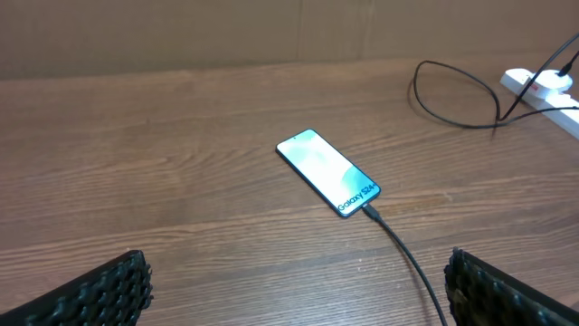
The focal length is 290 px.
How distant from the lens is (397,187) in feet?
1.384

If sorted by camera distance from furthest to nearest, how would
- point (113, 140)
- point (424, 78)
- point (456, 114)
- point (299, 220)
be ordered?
point (424, 78) → point (456, 114) → point (113, 140) → point (299, 220)

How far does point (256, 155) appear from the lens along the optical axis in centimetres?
45.3

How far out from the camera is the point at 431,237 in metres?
0.371

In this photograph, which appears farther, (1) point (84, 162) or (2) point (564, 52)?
(2) point (564, 52)

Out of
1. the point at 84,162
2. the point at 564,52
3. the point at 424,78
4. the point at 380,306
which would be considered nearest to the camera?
the point at 380,306

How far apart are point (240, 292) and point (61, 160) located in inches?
13.26

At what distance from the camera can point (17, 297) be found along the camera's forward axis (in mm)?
303

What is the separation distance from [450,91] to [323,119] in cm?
28.8

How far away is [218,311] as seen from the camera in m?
0.302

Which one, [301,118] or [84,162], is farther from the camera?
[301,118]

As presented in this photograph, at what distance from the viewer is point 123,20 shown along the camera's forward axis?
21.07 inches

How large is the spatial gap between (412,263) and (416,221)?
2.40 inches

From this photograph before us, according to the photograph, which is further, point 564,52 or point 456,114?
point 564,52

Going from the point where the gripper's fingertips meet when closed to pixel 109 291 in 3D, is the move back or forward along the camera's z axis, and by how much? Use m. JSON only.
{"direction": "back", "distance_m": 0.022}

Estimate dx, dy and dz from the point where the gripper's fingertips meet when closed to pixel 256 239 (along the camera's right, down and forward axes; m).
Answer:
(-0.040, 0.059, 0.263)

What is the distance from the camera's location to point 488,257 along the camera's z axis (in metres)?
0.355

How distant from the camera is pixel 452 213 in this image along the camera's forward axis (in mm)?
397

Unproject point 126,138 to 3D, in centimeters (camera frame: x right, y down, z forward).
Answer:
(-26.2, -4.1, 46.7)

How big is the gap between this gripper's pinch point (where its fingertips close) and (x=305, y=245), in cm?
26.9

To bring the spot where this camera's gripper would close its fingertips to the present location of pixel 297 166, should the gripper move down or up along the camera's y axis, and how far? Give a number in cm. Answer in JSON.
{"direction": "up", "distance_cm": 3.0}

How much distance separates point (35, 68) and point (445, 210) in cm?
77.3

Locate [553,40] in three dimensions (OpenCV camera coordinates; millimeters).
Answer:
(662, -310, 733)

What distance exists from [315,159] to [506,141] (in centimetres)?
34.0

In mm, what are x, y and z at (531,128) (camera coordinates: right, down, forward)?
(439, -64, 529)

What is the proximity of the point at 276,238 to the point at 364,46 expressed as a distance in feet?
1.616

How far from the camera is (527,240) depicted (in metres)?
0.373
